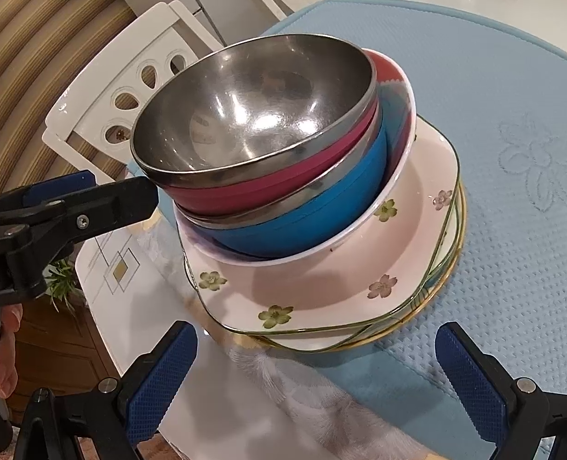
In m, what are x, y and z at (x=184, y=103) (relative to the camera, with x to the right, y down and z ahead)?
(-0.059, -0.074, 0.148)

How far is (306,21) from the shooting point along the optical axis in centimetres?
39.2

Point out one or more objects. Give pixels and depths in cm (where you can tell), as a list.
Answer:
- blue bowl [342,203]: 11.1 cm
- white bowl [395,175]

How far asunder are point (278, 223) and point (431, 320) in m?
0.12

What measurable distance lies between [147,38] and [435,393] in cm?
63.8

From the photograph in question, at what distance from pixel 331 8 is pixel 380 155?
18.30 inches

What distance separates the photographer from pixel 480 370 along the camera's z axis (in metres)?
0.07

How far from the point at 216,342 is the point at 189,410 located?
0.235 feet

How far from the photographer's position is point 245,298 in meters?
0.17

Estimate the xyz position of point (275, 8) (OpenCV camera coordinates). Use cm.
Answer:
(-3.3, -49.1, 49.0)

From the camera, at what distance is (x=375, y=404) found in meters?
0.15

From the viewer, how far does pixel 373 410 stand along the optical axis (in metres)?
0.15

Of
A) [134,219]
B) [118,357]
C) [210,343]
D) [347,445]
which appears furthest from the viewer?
[118,357]

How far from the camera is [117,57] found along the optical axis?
38.0cm

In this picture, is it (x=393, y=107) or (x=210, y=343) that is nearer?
(x=393, y=107)

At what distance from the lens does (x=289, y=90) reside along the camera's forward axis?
15.1 cm

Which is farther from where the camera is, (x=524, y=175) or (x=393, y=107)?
(x=524, y=175)

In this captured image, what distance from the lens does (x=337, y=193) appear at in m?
0.11
